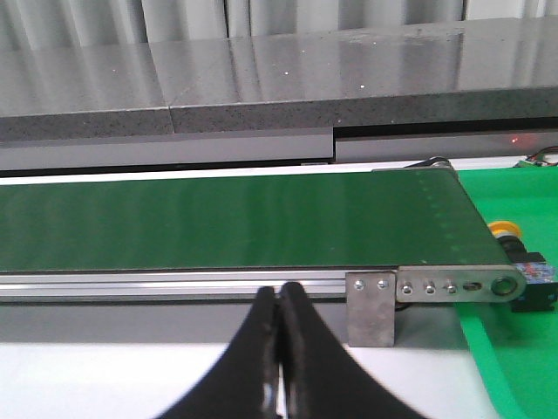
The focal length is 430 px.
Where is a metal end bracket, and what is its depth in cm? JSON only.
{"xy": [375, 306], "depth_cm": 28.4}
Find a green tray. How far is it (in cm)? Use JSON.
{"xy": [514, 366], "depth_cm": 26.8}
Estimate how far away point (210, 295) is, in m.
0.300
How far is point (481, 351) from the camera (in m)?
0.255
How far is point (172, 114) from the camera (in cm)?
54.0
